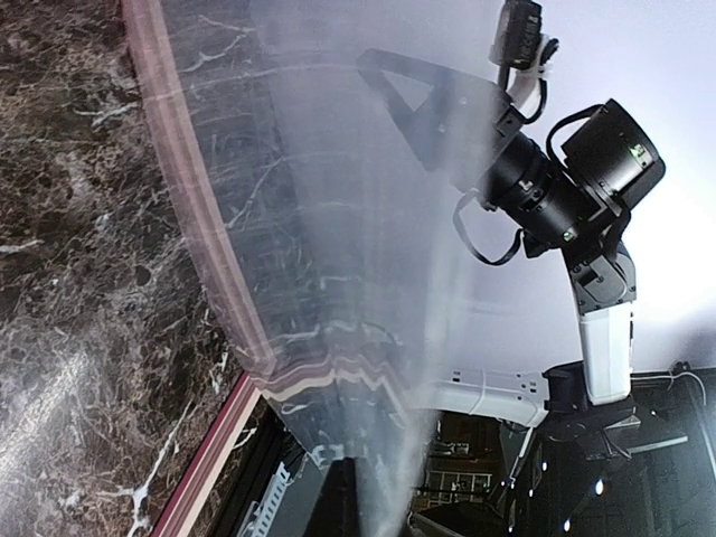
Work out which of the surface at (566,344) and the surface at (141,217) is closer to the camera.
(A) the surface at (141,217)
(B) the surface at (566,344)
A
i need the depth for the surface at (186,206)
(A) 30.3 cm
(B) 65.0 cm
(C) 14.2 cm
A
What's the depth to the surface at (192,510)?
(A) 12.8 cm
(B) 27.2 cm
B
